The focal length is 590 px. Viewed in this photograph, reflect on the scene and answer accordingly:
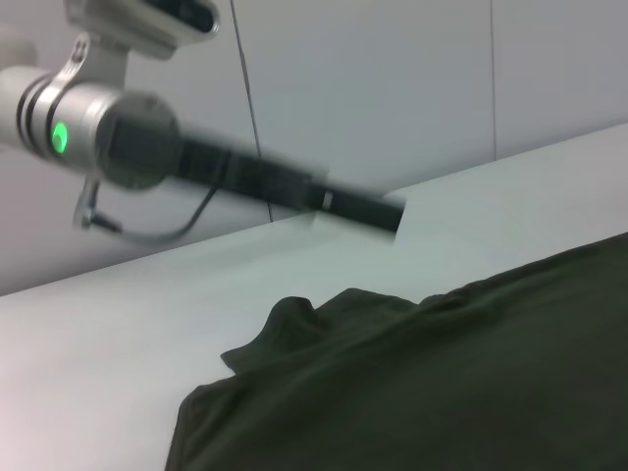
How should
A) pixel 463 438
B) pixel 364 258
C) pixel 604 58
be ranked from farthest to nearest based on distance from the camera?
pixel 604 58 > pixel 364 258 > pixel 463 438

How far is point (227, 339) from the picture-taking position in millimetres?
534

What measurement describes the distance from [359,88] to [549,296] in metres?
0.43

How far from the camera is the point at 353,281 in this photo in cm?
60.8

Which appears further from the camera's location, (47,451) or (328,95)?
(328,95)

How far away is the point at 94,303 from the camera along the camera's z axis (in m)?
0.65

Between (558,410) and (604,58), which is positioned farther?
(604,58)

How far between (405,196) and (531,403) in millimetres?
482

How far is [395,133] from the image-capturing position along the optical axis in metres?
0.88

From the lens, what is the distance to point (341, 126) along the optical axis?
33.10 inches

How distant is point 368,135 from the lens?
0.86m

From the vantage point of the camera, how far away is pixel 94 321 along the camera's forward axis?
60.8 cm

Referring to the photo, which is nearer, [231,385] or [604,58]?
[231,385]

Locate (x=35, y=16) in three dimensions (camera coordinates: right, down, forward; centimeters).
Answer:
(-31.4, -24.4, 66.2)

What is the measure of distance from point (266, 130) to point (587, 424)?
0.56 meters

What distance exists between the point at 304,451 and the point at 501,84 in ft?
2.37

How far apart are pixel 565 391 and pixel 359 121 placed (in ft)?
1.78

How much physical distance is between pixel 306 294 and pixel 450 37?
48.0cm

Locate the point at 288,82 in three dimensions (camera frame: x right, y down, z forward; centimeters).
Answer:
(-4.1, -20.5, 79.1)

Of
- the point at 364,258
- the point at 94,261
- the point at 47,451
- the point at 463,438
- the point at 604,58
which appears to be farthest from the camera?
the point at 604,58

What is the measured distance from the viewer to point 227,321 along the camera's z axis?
1.853 ft

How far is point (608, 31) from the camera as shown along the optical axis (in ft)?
3.14

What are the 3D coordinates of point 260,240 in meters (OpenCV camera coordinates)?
(-0.076, 0.004, 0.756)
